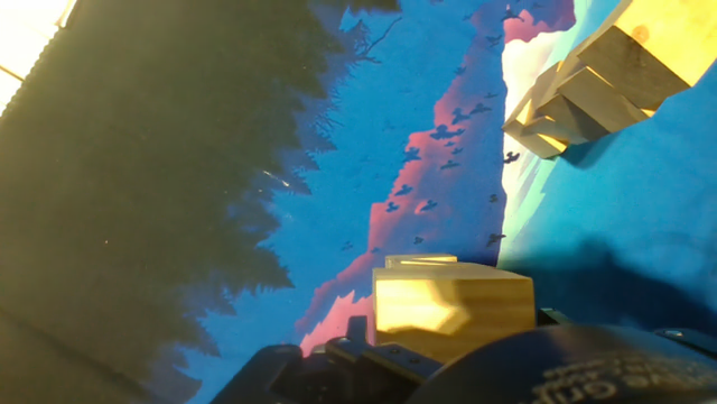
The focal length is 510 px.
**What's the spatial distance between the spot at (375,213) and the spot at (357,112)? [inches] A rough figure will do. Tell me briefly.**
Around 4 in.

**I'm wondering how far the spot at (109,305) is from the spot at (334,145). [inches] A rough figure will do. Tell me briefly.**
Just about 10 in.

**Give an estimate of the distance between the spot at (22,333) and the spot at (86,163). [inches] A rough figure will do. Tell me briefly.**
Around 7 in, point to point.

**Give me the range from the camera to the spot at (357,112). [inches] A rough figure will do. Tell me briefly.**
19 in, roughly.

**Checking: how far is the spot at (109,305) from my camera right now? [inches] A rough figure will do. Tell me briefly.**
The camera is 18 in from the spot at (109,305).

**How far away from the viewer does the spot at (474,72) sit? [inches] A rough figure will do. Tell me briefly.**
That's 19 in.

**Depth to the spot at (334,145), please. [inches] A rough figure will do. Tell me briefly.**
It's about 19 in away.

